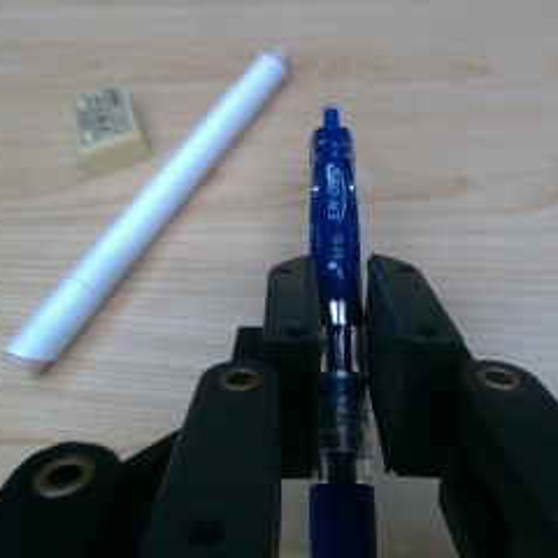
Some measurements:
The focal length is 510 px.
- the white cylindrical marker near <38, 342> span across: 1.2 centimeters
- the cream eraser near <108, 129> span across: 2.2 centimeters
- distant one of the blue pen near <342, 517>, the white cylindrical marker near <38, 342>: the white cylindrical marker
